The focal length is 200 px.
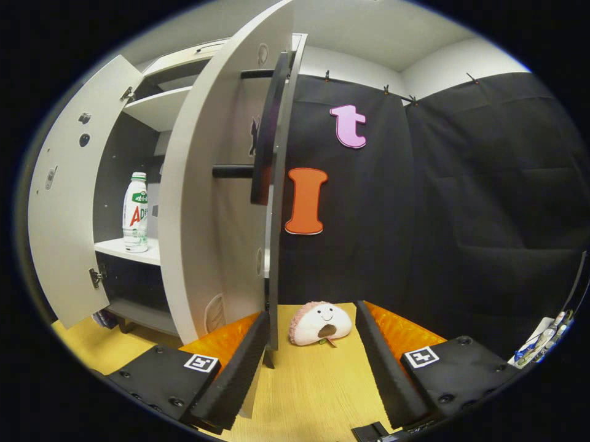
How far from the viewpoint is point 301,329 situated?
522 mm

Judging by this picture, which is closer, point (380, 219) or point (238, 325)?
point (238, 325)

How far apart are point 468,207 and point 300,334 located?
0.916 metres

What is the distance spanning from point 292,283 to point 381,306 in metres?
0.518

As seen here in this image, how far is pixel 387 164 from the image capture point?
0.893 meters

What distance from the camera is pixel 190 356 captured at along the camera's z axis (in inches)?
2.51

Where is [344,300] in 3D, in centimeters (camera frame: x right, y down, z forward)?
(23.9, 44.4, 87.2)

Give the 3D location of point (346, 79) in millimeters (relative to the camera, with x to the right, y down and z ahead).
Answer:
(305, -1026, 908)

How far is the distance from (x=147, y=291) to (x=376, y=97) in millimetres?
1571

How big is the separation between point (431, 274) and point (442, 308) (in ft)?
0.723

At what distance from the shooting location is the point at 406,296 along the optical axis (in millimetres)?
890

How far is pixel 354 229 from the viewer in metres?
0.873

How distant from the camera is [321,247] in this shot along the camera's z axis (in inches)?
33.67

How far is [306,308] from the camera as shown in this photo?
0.575 m

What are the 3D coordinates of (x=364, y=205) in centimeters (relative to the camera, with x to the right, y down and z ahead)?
(32.3, -8.5, 87.8)

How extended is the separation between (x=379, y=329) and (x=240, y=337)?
8.7 centimetres

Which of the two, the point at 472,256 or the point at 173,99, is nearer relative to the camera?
the point at 173,99

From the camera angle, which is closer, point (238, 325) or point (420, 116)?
point (238, 325)

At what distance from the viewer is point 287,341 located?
0.554 m

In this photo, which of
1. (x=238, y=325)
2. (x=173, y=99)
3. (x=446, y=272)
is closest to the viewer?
(x=238, y=325)

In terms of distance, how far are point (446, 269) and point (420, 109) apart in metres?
1.057

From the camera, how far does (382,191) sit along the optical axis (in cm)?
88.8

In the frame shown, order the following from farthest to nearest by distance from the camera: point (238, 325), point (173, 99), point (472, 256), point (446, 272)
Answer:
point (446, 272) > point (472, 256) > point (173, 99) > point (238, 325)
